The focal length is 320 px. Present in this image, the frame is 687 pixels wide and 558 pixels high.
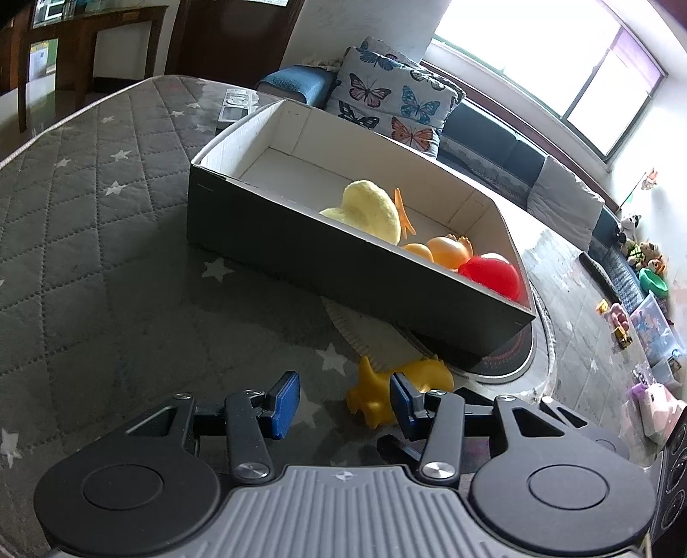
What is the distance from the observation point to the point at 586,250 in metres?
1.723

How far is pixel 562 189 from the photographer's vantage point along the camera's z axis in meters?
1.628

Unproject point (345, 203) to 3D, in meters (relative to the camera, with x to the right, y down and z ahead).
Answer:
(-0.001, -0.079, 0.248)

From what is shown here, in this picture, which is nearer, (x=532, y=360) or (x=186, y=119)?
(x=532, y=360)

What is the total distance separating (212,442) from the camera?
0.492 feet

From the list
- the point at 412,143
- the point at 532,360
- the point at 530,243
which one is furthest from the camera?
the point at 412,143

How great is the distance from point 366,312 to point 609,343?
492mm

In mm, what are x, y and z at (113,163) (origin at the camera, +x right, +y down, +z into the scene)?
(-250, -149, 252)

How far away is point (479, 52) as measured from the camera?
71.43 inches

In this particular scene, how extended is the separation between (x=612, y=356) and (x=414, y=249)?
449mm

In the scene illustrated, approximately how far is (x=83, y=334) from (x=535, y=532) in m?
0.234

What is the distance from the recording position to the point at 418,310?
9.33 inches

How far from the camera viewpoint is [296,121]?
312 millimetres

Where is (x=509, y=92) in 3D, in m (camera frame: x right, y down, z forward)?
(1.298, -1.661, 1.876)

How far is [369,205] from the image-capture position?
0.241 meters

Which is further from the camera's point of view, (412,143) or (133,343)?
(412,143)

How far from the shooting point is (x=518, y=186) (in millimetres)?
1740

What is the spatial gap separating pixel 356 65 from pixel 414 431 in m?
1.692

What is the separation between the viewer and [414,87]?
51.54 inches

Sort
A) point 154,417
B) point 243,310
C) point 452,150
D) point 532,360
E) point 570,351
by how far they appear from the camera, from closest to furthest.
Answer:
1. point 154,417
2. point 243,310
3. point 532,360
4. point 570,351
5. point 452,150

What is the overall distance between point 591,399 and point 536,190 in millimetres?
1881

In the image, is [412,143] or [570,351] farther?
[412,143]

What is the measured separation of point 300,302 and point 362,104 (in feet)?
4.870
